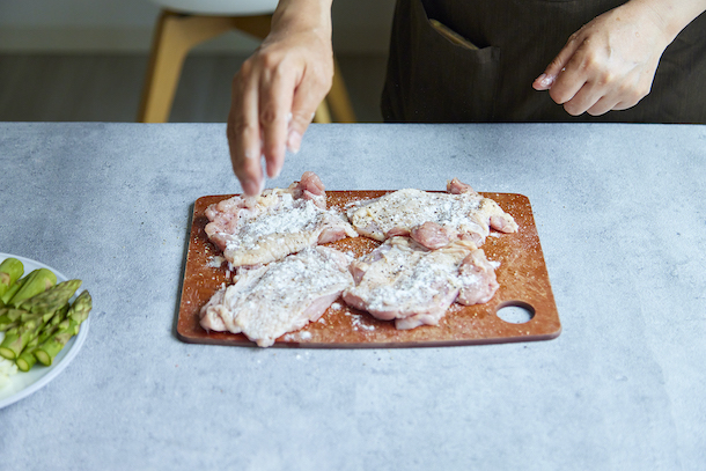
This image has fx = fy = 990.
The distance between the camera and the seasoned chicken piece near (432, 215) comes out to 994 mm.
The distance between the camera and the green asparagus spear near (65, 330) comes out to 855 mm.
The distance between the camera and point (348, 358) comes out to 880 mm.
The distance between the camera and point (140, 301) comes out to 931 mm.
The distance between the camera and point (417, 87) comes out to 1229 mm.
